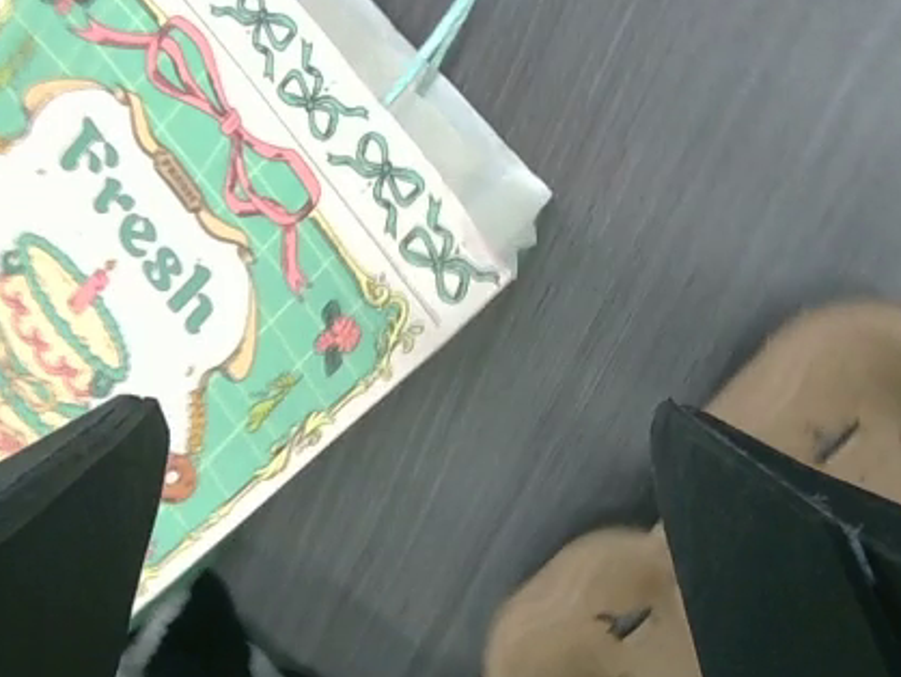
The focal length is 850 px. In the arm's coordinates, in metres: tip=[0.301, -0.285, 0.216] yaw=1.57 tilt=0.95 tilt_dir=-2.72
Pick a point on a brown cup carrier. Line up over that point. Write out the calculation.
Brown cup carrier: at (858, 389)
Going straight down, the gripper lands at: (670, 341)
Error right in the image ≈ 0.067 m
Error up in the image ≈ -0.012 m
Image right, in the arm's axes = (cos(yaw), sin(yaw)) = (cos(1.57), sin(1.57)) = (0.001, 1.000)
Image up, in the arm's axes = (-sin(yaw), cos(yaw)) = (-1.000, 0.001)
Move = error right * image right + error up * image up = 0.067 * (0.001, 1.000) + (-0.012) * (-1.000, 0.001) = (0.012, 0.067) m
Target = tip + move = (0.301, -0.285) + (0.012, 0.067) = (0.313, -0.218) m
Length of the move = sqrt(0.012^2 + 0.067^2) = 0.068 m
Lined up before the move (within 0.02 m)? 0.068 >= 0.02, so no
